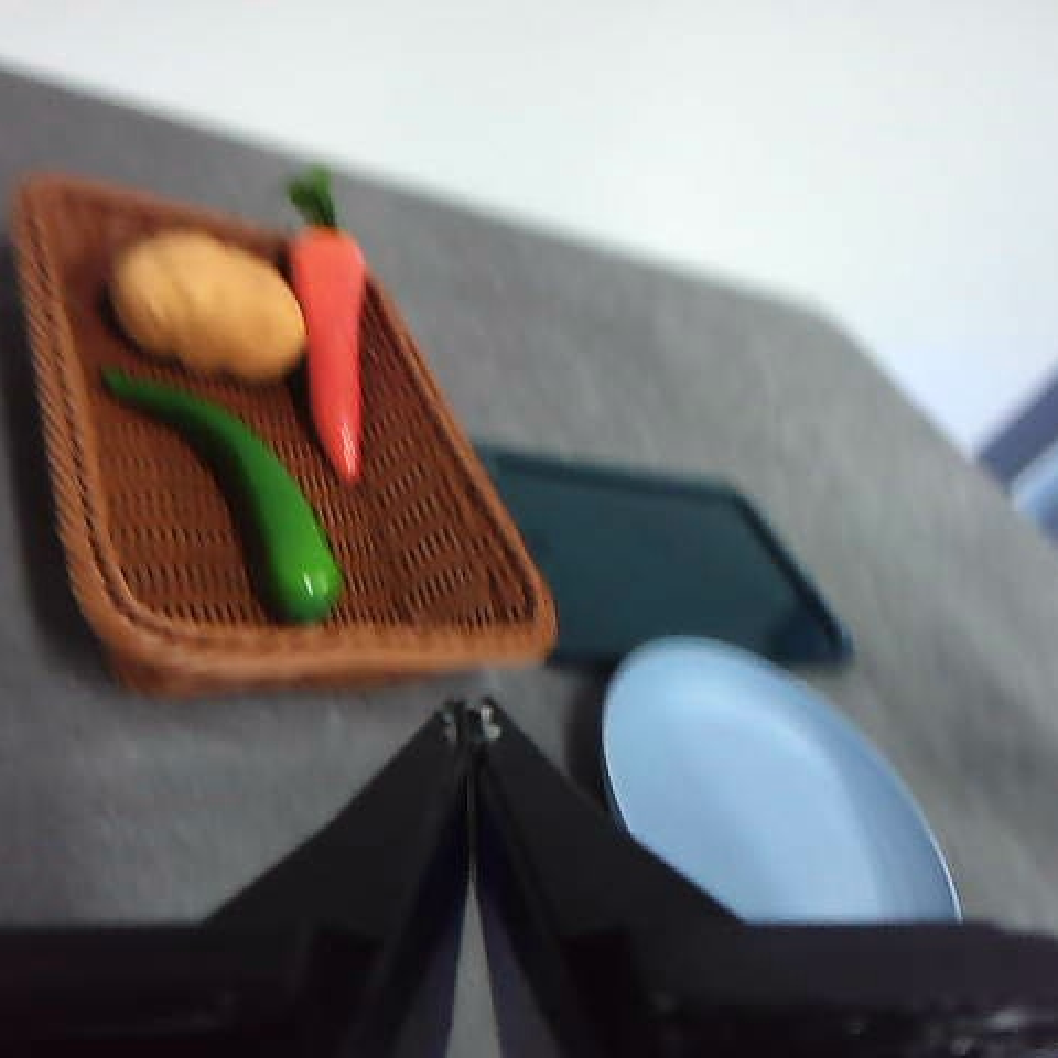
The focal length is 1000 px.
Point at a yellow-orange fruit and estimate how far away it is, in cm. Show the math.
Position in the image: (208, 305)
Endpoints: (112, 267), (305, 341)
Apparent span = √((305 − 112)² + (341 − 267)²) = 207 px
Real span ≈ 9.5 cm
Distance = focal length × real span / apparent span = 1000 × 9.5 / 207 = 45.9 cm
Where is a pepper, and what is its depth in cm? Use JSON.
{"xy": [239, 486], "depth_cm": 43.0}
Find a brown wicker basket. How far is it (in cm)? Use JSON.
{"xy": [91, 560], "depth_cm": 32.2}
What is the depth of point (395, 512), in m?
0.483
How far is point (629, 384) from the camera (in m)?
0.774
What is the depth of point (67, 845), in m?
0.317
